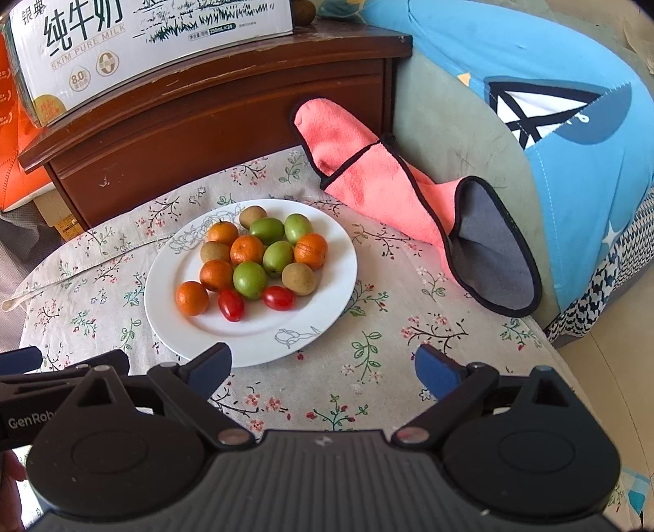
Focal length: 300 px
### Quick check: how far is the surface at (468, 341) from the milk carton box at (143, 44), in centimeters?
45.3 cm

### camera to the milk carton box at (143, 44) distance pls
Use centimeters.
22.4 cm

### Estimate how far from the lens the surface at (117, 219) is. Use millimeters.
306 mm

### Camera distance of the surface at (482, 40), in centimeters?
17.8 cm

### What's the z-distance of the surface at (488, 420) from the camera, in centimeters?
5.7 cm

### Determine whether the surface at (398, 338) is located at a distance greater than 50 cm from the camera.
no

